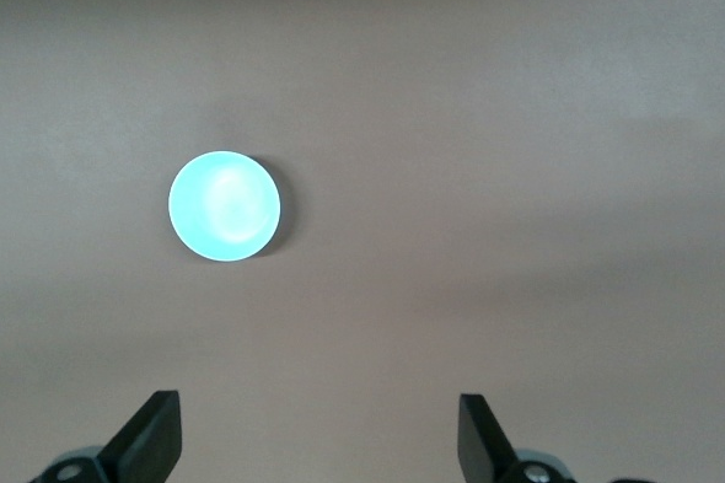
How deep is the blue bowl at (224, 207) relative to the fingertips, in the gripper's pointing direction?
Approx. 396 mm

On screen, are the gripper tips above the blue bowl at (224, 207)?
No

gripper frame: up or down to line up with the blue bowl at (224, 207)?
Up

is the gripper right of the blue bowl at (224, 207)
Yes

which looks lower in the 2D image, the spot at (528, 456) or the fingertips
The spot at (528, 456)

